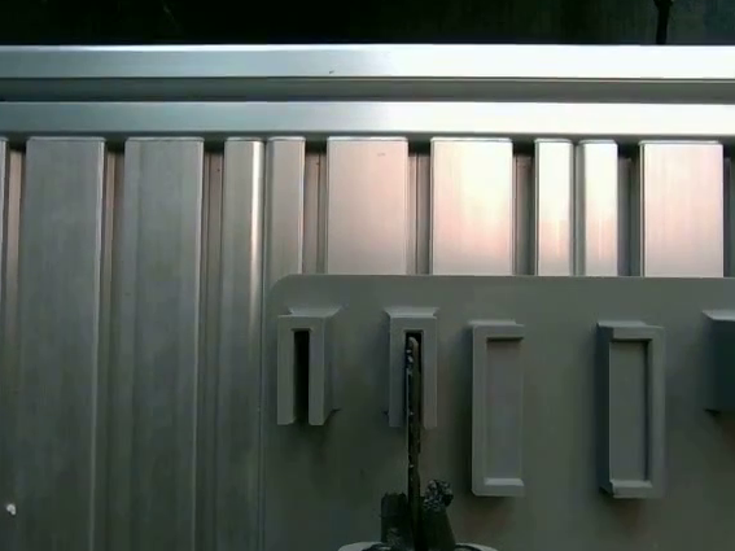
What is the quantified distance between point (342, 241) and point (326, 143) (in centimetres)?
3.9

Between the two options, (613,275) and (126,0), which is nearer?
(613,275)

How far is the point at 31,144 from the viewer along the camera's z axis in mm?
200

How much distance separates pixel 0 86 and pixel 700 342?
0.935 feet

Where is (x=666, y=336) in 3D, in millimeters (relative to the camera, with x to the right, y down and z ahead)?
(109, 22, 185)

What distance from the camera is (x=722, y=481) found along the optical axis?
18.2cm

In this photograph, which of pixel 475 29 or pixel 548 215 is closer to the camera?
pixel 548 215

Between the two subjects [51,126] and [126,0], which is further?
[126,0]

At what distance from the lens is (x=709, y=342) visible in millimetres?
184

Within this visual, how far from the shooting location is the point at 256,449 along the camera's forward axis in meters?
0.191

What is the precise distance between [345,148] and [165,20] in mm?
1044

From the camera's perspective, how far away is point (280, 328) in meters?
0.167

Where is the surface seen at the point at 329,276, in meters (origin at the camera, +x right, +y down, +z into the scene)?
(-0.014, 0.001, 0.189)

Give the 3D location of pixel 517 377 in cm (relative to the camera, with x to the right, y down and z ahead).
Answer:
(5.2, 3.6, 17.7)

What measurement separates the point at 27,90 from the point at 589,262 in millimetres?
228

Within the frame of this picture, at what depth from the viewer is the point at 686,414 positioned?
0.183m

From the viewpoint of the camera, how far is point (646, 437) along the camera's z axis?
0.571ft

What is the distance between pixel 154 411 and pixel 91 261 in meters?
0.063

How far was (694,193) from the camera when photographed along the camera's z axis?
0.633 feet

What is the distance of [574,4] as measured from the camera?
3.358ft

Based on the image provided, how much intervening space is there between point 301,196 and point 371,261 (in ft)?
0.119
